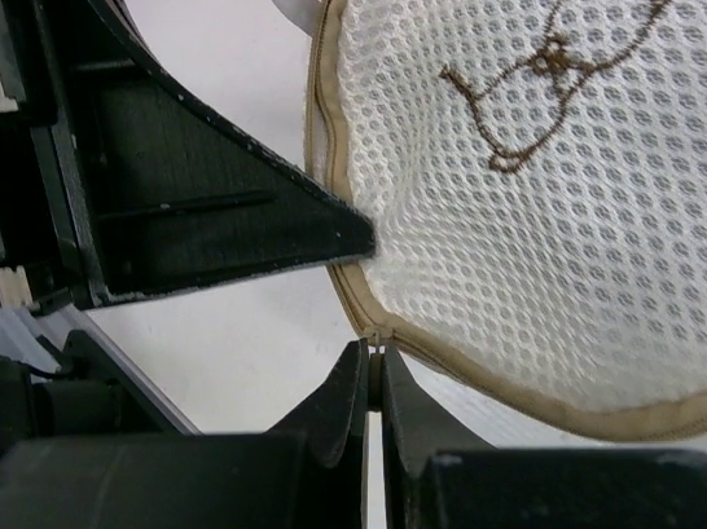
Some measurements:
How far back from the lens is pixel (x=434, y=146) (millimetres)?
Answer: 149 mm.
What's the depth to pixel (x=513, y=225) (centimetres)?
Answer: 13.5 cm.
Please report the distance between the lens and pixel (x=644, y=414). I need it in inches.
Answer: 4.5 in.
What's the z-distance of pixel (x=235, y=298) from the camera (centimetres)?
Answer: 39.2 cm.
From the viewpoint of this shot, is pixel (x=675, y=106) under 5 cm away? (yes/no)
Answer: No.
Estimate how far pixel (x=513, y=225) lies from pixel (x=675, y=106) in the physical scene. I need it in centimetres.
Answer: 4.5 cm.
